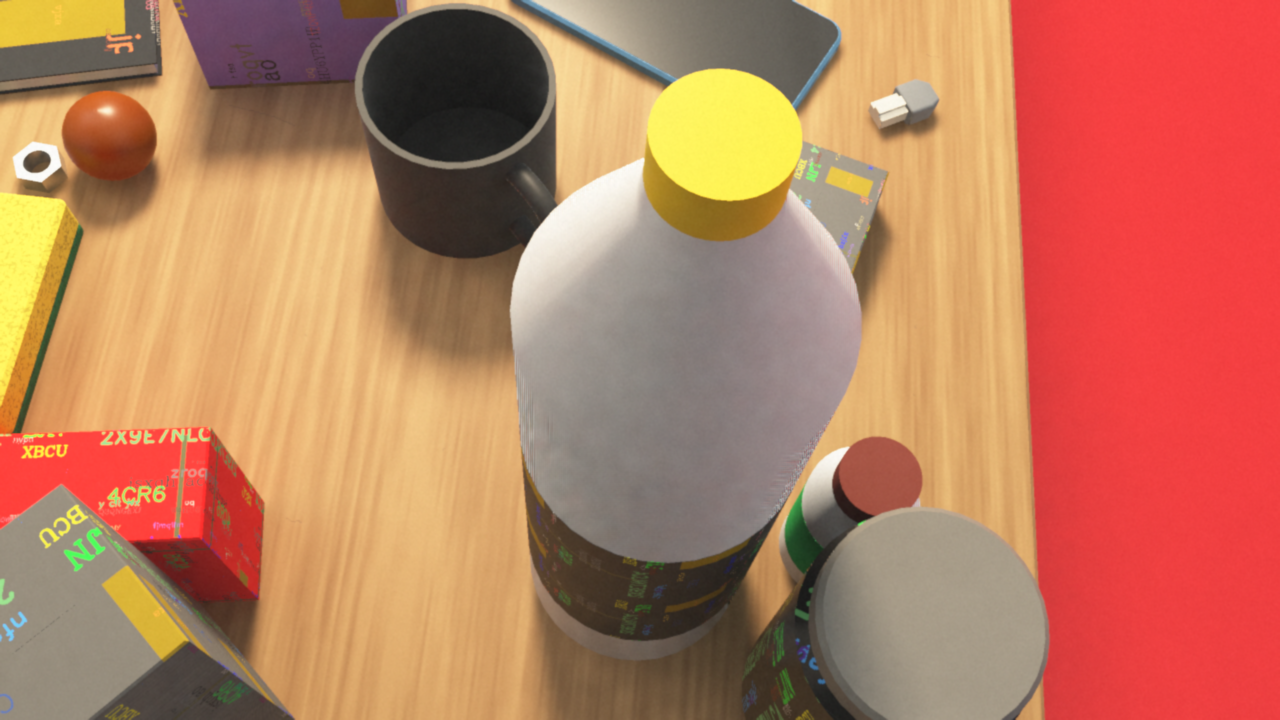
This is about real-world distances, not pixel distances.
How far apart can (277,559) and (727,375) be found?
0.992 feet

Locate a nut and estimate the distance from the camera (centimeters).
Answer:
[36,158], 58.2 centimeters

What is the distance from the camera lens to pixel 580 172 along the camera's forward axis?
601mm

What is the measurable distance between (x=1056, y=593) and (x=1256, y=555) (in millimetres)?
202

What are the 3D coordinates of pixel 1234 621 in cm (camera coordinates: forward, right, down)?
(116.7, 54.9, 24.1)

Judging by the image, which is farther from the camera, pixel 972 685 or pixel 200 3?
pixel 200 3

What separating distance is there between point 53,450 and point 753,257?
0.29 meters

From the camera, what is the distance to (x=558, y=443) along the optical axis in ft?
1.03

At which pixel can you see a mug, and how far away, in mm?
(461, 113), 606 mm

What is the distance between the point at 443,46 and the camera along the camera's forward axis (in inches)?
22.16

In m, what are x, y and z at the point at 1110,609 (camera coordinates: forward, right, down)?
(1.164, 0.433, 0.230)

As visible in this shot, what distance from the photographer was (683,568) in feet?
1.24

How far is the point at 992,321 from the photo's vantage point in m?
0.58

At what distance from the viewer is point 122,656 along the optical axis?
0.35 metres

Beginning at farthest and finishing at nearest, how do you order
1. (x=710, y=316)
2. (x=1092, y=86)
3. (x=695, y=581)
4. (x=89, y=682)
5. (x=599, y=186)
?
1. (x=1092, y=86)
2. (x=695, y=581)
3. (x=89, y=682)
4. (x=599, y=186)
5. (x=710, y=316)

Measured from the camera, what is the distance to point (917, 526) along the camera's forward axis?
38.4cm

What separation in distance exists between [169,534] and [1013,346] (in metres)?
0.37

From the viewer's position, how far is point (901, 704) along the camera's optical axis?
0.36m
